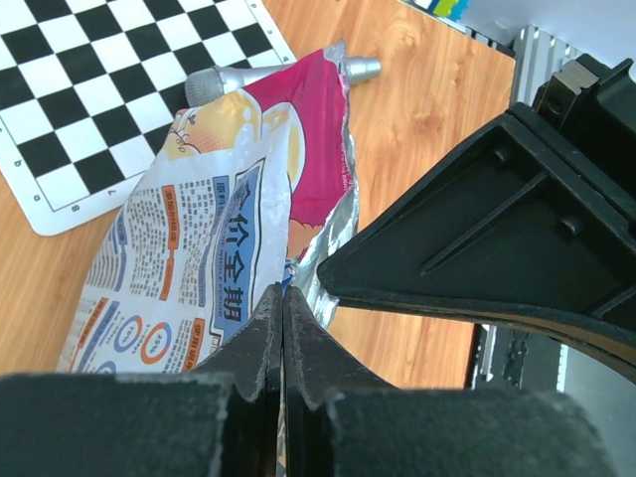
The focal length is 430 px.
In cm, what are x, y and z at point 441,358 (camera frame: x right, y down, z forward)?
(14.1, 13.8, 50.1)

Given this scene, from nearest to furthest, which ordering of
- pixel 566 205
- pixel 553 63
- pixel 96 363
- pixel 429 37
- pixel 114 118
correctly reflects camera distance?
pixel 566 205 → pixel 96 363 → pixel 114 118 → pixel 429 37 → pixel 553 63

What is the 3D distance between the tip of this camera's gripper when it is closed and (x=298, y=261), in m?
0.013

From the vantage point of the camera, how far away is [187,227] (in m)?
0.235

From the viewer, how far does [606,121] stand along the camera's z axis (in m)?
0.120

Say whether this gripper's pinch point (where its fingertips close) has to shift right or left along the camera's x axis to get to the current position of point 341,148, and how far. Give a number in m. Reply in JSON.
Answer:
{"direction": "right", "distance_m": 0.021}

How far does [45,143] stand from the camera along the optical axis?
15.64 inches

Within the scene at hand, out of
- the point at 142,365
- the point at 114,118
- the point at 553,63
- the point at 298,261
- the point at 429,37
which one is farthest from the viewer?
the point at 553,63

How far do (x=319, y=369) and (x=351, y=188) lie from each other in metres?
0.088

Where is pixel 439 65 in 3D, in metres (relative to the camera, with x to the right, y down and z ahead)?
(0.163, -0.234, 0.593)

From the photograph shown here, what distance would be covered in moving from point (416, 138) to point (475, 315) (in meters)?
0.447

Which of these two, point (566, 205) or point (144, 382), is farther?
point (566, 205)

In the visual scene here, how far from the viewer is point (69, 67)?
16.51 inches

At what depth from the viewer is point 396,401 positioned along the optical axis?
34 millimetres

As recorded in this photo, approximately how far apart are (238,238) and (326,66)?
7.9cm

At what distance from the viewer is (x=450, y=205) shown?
0.144m

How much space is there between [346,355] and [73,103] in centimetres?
44.2

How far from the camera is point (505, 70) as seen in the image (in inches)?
24.94

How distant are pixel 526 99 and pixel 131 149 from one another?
20.89 inches

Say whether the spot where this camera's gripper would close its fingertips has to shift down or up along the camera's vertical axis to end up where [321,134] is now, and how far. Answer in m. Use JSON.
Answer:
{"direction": "up", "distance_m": 0.059}

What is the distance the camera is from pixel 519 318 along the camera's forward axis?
13.1 cm

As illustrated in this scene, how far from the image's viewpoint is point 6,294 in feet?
1.186

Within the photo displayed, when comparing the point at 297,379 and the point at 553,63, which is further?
the point at 553,63

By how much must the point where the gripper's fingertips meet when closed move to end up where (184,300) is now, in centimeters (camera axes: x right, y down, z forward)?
(-5.7, 1.3, 6.8)

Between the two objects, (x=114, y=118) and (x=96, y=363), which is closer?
(x=96, y=363)

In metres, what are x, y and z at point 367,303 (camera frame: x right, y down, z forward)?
(0.017, 0.022, 0.149)

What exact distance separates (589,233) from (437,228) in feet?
0.137
